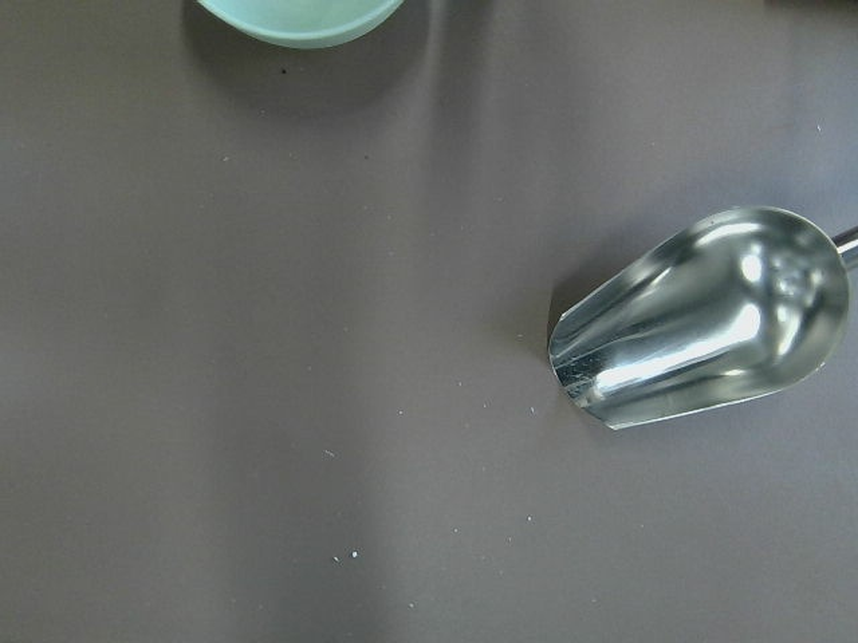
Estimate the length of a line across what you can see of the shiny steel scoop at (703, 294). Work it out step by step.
Actual size ≈ 9.6 cm
Endpoints: (687, 229), (730, 402)
Size in pixels = √((730 − 687)² + (402 − 229)²) = 178 px
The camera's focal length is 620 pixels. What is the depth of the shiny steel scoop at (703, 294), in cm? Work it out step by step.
Depth = focal length × actual size / size in pixels = 620 × 9.6 / 178 = 33.4 cm
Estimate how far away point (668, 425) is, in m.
0.355
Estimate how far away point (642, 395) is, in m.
0.337
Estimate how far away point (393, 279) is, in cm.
34.9
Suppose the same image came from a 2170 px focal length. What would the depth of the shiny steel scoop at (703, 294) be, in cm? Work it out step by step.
Depth = focal length × actual size / size in pixels = 2170 × 9.6 / 178 = 117.0 cm
